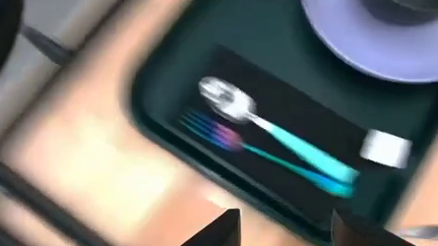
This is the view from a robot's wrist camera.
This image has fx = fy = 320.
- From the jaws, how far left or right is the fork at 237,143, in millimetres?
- 38 millimetres left
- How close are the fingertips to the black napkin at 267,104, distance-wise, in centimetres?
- 29.9 centimetres
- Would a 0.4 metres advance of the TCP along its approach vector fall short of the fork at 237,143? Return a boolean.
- false
